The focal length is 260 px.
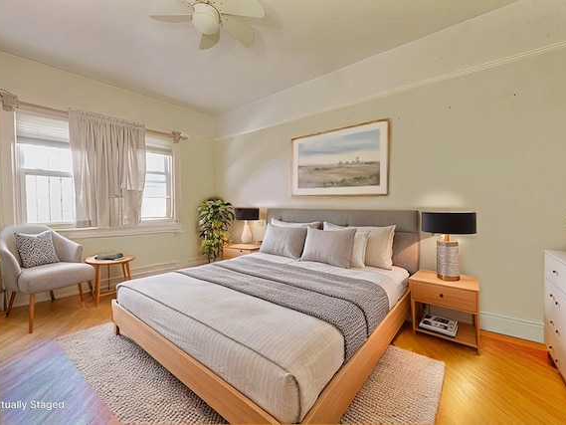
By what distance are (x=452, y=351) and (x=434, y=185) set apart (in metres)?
1.52

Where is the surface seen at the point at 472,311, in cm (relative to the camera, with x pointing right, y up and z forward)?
(151, -78, 200)

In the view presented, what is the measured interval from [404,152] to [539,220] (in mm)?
1293

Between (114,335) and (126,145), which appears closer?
(114,335)

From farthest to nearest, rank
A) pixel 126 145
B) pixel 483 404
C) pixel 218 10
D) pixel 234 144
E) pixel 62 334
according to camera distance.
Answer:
pixel 234 144
pixel 126 145
pixel 62 334
pixel 218 10
pixel 483 404

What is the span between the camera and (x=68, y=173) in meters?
3.44

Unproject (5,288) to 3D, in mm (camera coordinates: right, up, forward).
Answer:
(-2817, -768, 2723)

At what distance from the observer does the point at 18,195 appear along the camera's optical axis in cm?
305

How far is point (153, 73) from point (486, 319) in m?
4.60

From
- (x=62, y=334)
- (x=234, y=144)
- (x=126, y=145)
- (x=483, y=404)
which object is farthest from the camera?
(x=234, y=144)

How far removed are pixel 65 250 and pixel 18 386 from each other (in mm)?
1782

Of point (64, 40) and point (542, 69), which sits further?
point (64, 40)

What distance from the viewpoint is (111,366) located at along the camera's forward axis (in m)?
1.94

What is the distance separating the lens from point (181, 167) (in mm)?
4497

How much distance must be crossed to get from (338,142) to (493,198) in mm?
1734

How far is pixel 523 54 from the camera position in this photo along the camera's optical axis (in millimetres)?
2117

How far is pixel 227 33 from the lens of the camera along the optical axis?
2.59 m

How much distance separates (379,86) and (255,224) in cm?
270

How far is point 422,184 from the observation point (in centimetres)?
267

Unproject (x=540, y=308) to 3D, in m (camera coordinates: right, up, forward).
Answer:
(2.17, -0.80, 2.10)

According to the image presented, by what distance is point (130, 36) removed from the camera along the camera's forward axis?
263 centimetres

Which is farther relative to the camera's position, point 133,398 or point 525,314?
point 525,314

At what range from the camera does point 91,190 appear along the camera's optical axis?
3474 mm
